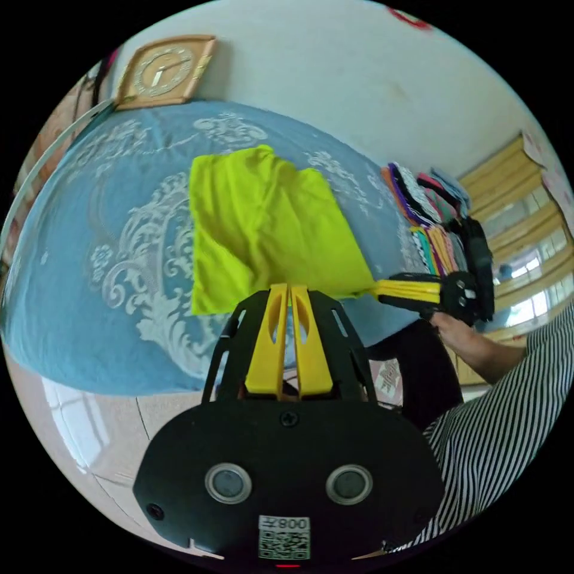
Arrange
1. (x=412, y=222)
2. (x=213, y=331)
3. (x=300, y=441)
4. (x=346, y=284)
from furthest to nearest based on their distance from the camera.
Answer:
(x=412, y=222), (x=346, y=284), (x=213, y=331), (x=300, y=441)

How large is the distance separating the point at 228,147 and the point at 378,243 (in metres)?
0.706

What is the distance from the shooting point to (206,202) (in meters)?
0.353

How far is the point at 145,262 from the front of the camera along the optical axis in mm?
266

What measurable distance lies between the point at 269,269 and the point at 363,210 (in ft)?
1.886

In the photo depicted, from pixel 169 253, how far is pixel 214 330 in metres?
0.189

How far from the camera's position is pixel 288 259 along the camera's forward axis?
1.321 ft

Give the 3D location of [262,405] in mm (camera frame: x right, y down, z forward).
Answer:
(-10, 40, 52)

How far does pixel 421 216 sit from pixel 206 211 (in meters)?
1.269

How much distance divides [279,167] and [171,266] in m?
0.435

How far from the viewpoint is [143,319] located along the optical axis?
23.7cm

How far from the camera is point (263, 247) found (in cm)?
38.0

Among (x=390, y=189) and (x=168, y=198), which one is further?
(x=390, y=189)

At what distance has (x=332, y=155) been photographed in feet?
2.516

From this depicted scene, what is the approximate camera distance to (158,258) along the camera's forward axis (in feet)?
0.923

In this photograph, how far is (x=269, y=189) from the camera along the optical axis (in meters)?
0.415

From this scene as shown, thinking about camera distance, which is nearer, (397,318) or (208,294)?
(208,294)

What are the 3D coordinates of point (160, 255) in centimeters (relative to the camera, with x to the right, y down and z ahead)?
(-26.9, -7.7, 28.5)

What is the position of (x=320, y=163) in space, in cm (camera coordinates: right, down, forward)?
(14.7, -61.9, 66.5)

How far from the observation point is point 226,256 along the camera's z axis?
1.086ft

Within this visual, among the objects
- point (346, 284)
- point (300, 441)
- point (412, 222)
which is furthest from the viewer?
point (412, 222)

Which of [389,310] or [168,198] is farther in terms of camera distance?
[389,310]

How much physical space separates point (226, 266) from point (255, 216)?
0.151 metres
